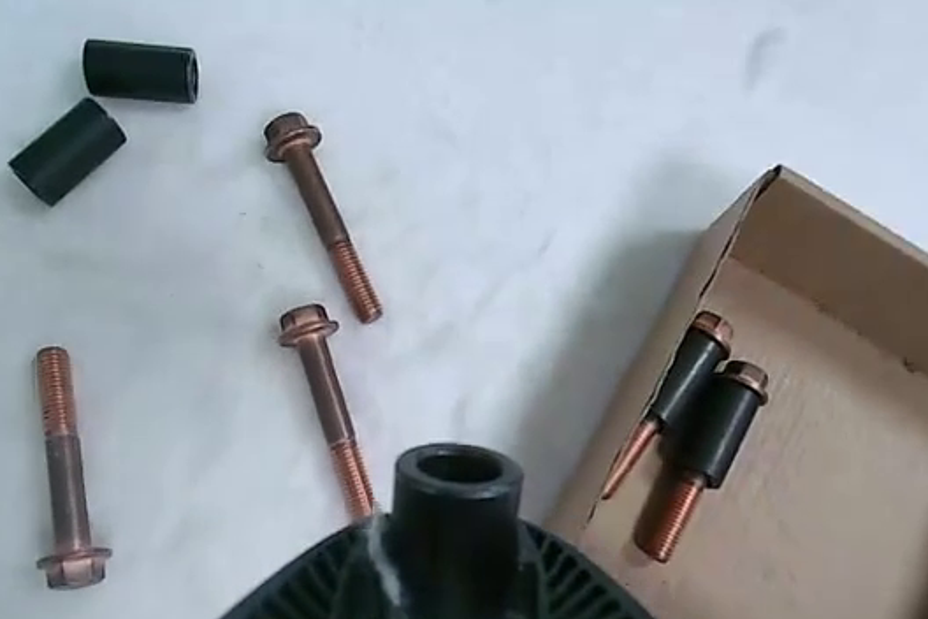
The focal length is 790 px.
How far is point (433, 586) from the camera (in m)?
0.121
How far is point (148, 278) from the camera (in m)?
0.268
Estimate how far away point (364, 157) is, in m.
0.289
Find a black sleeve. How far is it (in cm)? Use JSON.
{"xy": [452, 611], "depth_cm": 12.2}
